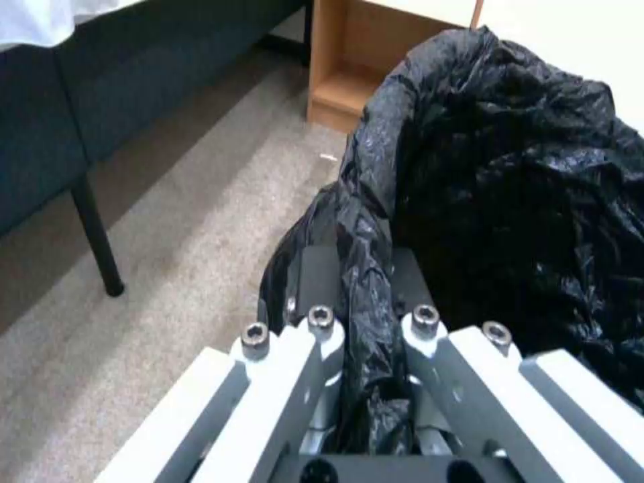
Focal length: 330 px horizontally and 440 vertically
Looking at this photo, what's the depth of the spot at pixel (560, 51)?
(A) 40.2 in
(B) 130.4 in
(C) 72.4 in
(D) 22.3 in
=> A
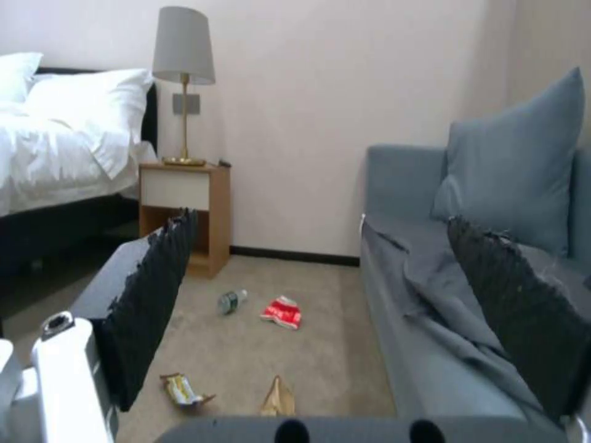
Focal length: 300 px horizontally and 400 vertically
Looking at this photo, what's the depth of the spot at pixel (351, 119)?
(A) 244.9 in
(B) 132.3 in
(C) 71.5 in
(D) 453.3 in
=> C
